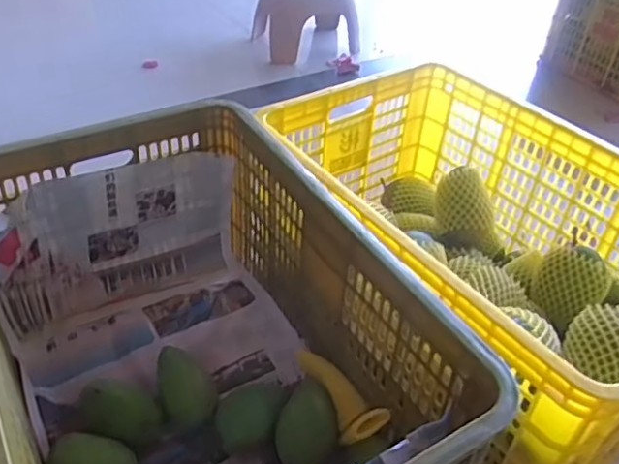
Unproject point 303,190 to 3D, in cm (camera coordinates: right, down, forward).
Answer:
(-0.7, -5.1, 71.9)

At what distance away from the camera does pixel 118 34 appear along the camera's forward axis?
5.704ft

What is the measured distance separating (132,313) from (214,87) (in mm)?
849

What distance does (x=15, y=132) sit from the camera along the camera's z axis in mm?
1278

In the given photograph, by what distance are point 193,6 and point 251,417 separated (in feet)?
4.99

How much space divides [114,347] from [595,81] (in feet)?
4.48

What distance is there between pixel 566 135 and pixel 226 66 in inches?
41.04

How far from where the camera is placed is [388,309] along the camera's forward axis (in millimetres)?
644

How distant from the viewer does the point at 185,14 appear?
1.84 metres

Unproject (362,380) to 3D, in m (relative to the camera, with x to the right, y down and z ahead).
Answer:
(0.067, 0.186, 0.756)

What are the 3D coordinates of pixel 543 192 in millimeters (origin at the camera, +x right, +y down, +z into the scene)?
(371, -63, 935)

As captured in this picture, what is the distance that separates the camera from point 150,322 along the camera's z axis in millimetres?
889

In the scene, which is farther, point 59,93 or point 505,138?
point 59,93

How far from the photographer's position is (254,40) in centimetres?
170.4

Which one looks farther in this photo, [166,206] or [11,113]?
[11,113]

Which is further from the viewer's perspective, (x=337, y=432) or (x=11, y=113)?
(x=11, y=113)

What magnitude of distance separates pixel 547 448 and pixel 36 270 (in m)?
0.70

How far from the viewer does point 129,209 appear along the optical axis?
0.87 meters

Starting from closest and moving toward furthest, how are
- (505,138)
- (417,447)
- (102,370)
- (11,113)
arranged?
(417,447), (102,370), (505,138), (11,113)

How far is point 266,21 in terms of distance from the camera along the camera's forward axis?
1.66 metres

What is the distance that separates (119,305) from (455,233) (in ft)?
1.79

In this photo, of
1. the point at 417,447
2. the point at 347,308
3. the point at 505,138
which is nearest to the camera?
the point at 417,447

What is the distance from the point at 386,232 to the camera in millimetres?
671
